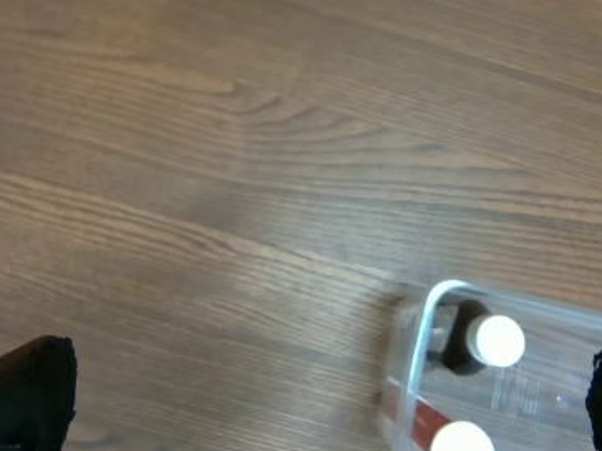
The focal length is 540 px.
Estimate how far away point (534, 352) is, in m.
0.442
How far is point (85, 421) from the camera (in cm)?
38.5
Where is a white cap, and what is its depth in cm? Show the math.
Position in the image: (463, 446)
Opposite edges: (430, 447), (493, 447)
Apparent size = 493 - 430 = 63 px
Physical size ~ 3.3 cm
Distance from the camera = focal length * physical size / apparent size = 540 * 3.3 / 63 = 28.3 cm
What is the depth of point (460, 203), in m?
0.462
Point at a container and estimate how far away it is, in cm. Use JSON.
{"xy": [521, 400], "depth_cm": 43.2}
